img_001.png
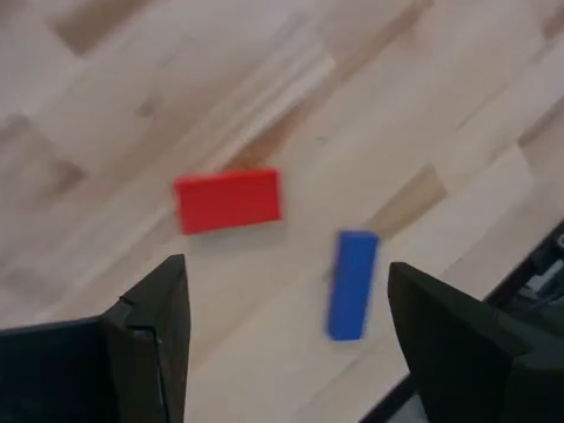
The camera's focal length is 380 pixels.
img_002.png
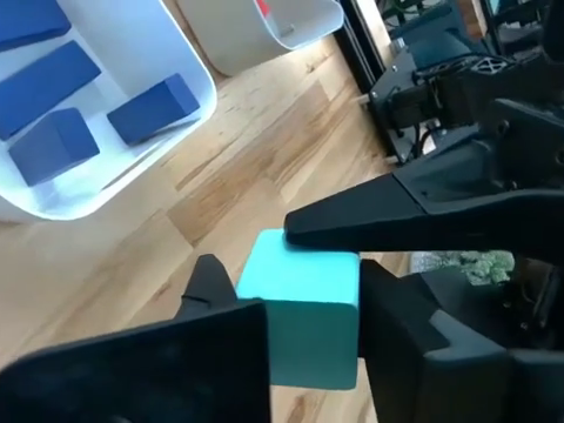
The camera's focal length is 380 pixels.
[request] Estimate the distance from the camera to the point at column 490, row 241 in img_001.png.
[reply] Approximately 12.0 inches
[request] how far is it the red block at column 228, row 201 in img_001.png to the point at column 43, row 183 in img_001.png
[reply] Approximately 3.9 inches
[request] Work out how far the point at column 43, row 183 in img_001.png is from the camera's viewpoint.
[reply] Approximately 8.0 inches
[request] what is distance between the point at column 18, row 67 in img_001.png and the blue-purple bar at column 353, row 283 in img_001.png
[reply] Approximately 9.1 inches
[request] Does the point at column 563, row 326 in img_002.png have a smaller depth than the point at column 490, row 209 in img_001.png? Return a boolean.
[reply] True
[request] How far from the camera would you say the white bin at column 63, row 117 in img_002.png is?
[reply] Approximately 7.4 inches
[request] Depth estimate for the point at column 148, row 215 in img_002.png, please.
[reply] Approximately 11.7 inches
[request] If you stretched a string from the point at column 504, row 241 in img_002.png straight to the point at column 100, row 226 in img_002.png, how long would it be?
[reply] Approximately 9.8 inches
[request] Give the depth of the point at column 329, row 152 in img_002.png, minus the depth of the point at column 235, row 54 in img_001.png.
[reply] 10.6 inches
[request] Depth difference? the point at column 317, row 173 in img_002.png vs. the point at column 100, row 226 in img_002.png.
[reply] Approximately 7.6 inches
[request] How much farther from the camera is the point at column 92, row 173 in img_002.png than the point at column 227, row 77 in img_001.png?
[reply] 1.9 inches
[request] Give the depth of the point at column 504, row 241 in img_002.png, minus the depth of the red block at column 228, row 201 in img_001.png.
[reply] -4.2 inches
